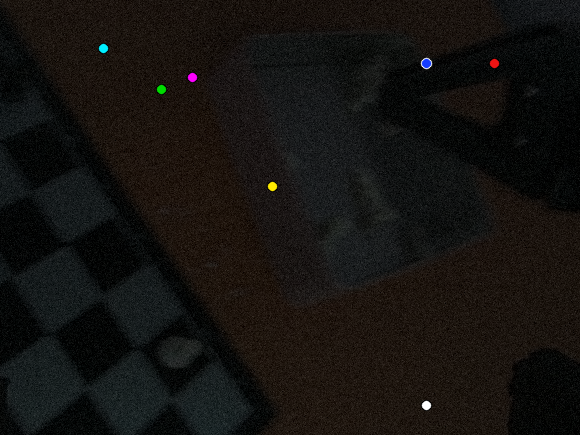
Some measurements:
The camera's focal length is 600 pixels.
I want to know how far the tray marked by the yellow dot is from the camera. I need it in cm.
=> 36.9
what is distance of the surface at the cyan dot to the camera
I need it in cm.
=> 36.5
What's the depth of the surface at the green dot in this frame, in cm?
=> 38.1
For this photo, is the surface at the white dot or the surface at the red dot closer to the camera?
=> surface at the red dot
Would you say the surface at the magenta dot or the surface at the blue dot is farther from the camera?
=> surface at the magenta dot
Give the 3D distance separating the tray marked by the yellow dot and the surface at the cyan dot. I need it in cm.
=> 13.9
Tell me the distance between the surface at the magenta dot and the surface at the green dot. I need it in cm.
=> 2.7
